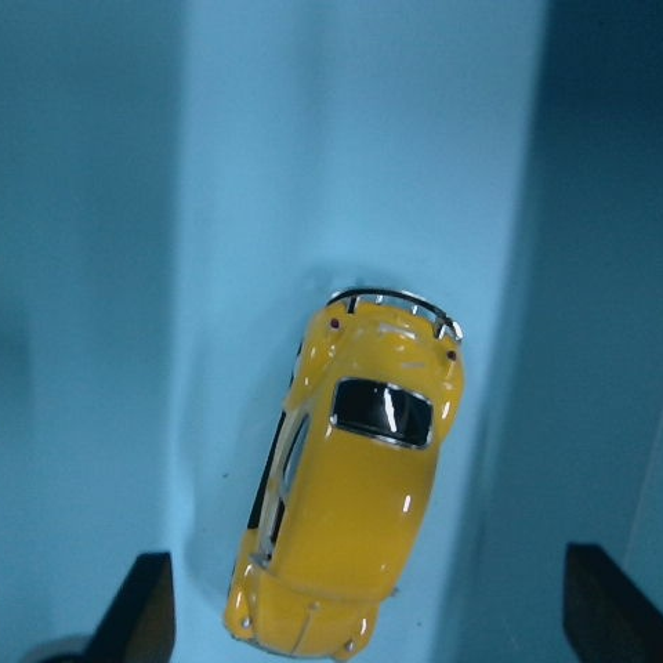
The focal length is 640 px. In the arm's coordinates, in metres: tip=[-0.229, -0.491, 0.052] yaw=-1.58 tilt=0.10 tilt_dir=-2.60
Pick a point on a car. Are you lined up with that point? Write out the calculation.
Car: at (376, 387)
Spot straight below the gripper: (357, 536)
Offset right in the image ≈ 0.007 m
Offset up in the image ≈ 0.039 m
Image right, in the arm's axes = (cos(yaw), sin(yaw)) = (cos(-1.58), sin(-1.58)) = (-0.009, -1.000)
Image up, in the arm's axes = (-sin(yaw), cos(yaw)) = (1.000, -0.009)
Move = offset right * image right + offset up * image up = 0.007 * (-0.009, -1.000) + 0.039 * (1.000, -0.009) = (0.039, -0.007) m
Goal = tip + move = (-0.229, -0.491) + (0.039, -0.007) = (-0.190, -0.498) m
Length of the move = sqrt(0.039^2 + (-0.007)^2) = 0.040 m
Lined up (within 0.02 m)? 0.040 >= 0.02, so no
